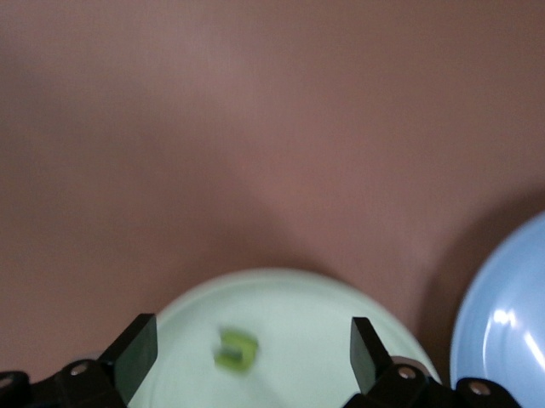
I need the actual distance from the surface at (249, 29) to the small green letter at (237, 351), not the on-screen one.
21.0 cm
What's the distance between the surface at (477, 250) and the pale green plate at (297, 297)?
11.4 cm
Distance, the blue plate at (511, 315) to the surface at (366, 82)?
16.7 cm
